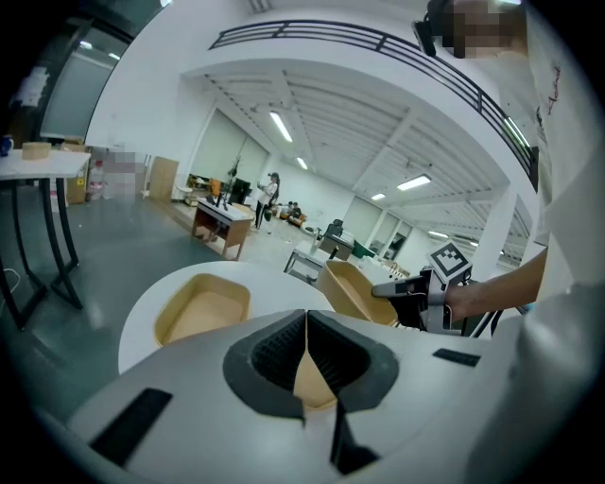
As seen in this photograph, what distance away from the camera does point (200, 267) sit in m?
0.307

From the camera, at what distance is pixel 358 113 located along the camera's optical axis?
1757mm

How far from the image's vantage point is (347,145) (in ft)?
9.795

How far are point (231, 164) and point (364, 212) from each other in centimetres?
483.4

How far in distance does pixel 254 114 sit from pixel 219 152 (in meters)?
1.448

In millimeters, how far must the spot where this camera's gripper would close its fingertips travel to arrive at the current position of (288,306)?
266

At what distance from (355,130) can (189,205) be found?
405.7cm

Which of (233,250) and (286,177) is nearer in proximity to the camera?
(233,250)

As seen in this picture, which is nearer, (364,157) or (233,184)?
(364,157)

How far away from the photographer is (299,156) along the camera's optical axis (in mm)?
4651

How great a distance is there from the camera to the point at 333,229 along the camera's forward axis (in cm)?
382.5

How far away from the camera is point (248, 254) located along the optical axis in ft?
7.629

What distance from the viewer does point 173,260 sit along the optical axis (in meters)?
1.047

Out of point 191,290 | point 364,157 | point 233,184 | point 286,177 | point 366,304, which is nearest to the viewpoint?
point 191,290

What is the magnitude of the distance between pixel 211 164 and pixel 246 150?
4.799ft

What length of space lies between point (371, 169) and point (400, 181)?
0.852m

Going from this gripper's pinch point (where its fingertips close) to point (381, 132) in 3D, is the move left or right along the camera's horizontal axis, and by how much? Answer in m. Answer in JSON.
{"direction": "right", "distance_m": 1.310}

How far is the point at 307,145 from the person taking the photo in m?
3.829

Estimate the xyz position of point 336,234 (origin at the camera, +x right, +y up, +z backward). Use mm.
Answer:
(867, 124, -3855)

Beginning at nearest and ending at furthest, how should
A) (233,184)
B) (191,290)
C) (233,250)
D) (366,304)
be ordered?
1. (191,290)
2. (366,304)
3. (233,250)
4. (233,184)

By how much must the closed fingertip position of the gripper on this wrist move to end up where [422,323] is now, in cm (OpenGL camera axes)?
(20.5, -10.0, -8.3)

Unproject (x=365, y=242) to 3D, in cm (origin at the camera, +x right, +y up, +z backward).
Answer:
(225.4, -11.4, -504.9)

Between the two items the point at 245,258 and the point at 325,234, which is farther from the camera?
the point at 325,234

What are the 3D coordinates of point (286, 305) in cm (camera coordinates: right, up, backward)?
(-4.4, -16.9, -34.2)

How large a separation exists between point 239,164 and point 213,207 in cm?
384.1

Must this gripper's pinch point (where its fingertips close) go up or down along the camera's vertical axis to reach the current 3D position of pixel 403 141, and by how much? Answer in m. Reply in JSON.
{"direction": "up", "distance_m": 1.694}

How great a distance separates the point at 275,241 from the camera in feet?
11.609
